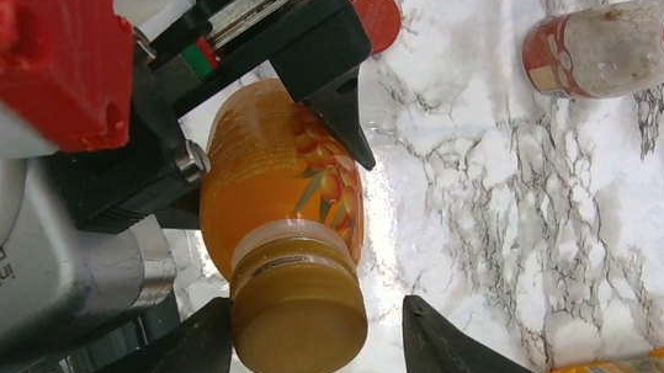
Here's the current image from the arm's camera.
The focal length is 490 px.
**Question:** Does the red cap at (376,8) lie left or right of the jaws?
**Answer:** Right

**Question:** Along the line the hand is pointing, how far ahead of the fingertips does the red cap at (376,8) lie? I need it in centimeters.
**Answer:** ~24.1 cm

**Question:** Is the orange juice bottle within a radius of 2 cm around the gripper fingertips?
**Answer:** Nope

